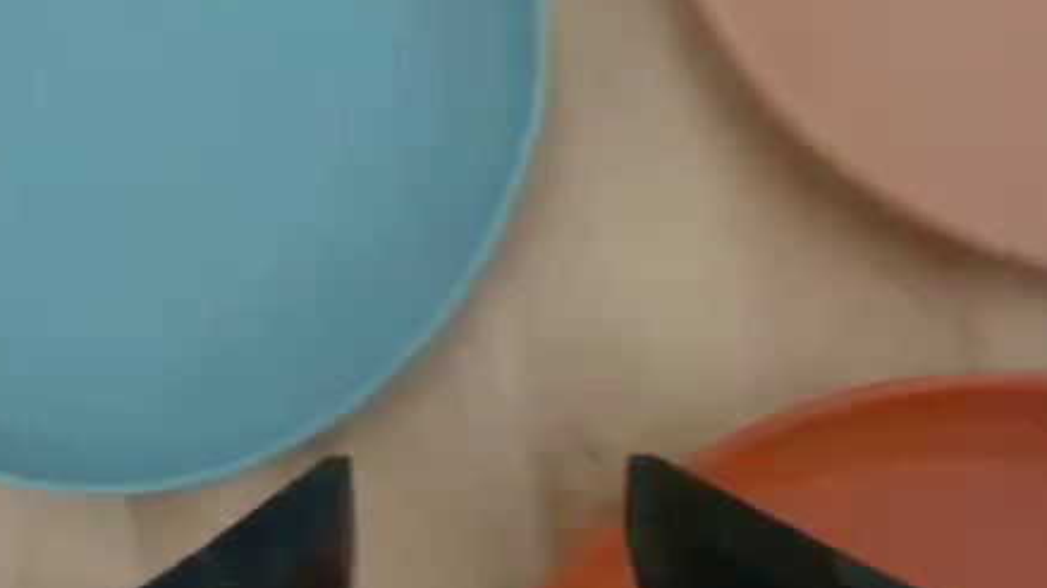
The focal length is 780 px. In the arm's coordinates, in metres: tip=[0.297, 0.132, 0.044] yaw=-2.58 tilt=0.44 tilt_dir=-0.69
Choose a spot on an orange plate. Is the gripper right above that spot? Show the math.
Orange plate: pixel (1000, 486)
Going straight down, the gripper lands at: (516, 453)
Error right in the image ~ 0.095 m
Error up in the image ~ -0.005 m
Image right, in the arm's axes = (cos(yaw), sin(yaw)) = (cos(-2.58), sin(-2.58)) = (-0.846, -0.533)
Image up, in the arm's axes = (-sin(yaw), cos(yaw)) = (0.533, -0.846)
Move = error right * image right + error up * image up = 0.095 * (-0.846, -0.533) + (-0.005) * (0.533, -0.846) = (-0.083, -0.046) m
Goal = tip + move = (0.297, 0.132) + (-0.083, -0.046) = (0.214, 0.086) m
Distance to move = sqrt((-0.083)**2 + (-0.046)**2) = 0.095 m
Lined up (within 0.02 m)? 0.095 >= 0.02, so no
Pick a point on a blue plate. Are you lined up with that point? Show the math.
Blue plate: pixel (125, 144)
Going straight down, the gripper lands at: (516, 453)
Error right in the image ~ -0.087 m
Error up in the image ~ 0.068 m
Image right, in the arm's axes = (cos(yaw), sin(yaw)) = (cos(-2.58), sin(-2.58)) = (-0.846, -0.533)
Image up, in the arm's axes = (-sin(yaw), cos(yaw)) = (0.533, -0.846)
Move = error right * image right + error up * image up = -0.087 * (-0.846, -0.533) + 0.068 * (0.533, -0.846) = (0.110, -0.011) m
Goal = tip + move = (0.297, 0.132) + (0.110, -0.011) = (0.407, 0.121) m
Distance to move = sqrt(0.110**2 + (-0.011)**2) = 0.111 m
Lined up (within 0.02 m)? 0.111 >= 0.02, so no
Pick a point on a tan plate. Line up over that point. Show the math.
Tan plate: pixel (964, 46)
Going straight down, the gripper lands at: (516, 453)
Error right in the image ~ 0.091 m
Error up in the image ~ 0.082 m
Image right, in the arm's axes = (cos(yaw), sin(yaw)) = (cos(-2.58), sin(-2.58)) = (-0.846, -0.533)
Image up, in the arm's axes = (-sin(yaw), cos(yaw)) = (0.533, -0.846)
Move = error right * image right + error up * image up = 0.091 * (-0.846, -0.533) + 0.082 * (0.533, -0.846) = (-0.033, -0.118) m
Goal = tip + move = (0.297, 0.132) + (-0.033, -0.118) = (0.264, 0.014) m
Distance to move = sqrt((-0.033)**2 + (-0.118)**2) = 0.123 m
Lined up already (within 0.02 m)? 0.123 >= 0.02, so no
